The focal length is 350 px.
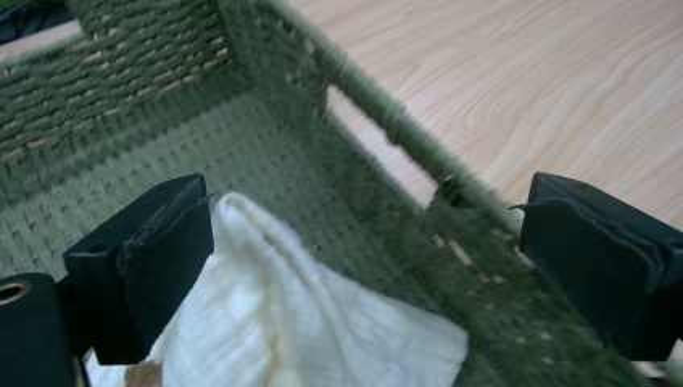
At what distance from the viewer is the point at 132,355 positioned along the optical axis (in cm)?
6.3

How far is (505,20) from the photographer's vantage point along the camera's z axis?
36.0 cm

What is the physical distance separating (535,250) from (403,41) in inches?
11.80

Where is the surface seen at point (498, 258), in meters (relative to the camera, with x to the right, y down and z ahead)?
(0.061, 0.025, 0.135)

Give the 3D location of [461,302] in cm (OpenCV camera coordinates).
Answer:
(6.3, 5.7, 18.4)

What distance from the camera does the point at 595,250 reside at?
0.070 meters

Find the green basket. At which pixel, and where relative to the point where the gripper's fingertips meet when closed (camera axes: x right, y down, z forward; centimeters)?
(379, 121), offset (0.6, -3.2, 3.5)

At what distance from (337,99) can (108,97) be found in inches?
7.05

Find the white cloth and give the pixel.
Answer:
(306,321)

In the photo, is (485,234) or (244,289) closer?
(485,234)

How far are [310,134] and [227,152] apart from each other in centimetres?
7.0

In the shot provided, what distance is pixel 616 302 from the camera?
2.59 inches

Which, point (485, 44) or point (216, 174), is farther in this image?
point (485, 44)

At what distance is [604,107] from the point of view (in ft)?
0.996

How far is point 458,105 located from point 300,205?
16.4 centimetres

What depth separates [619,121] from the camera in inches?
11.64

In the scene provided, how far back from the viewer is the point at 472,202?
129 millimetres

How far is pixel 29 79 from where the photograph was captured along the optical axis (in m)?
0.229

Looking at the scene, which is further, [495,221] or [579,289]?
[495,221]
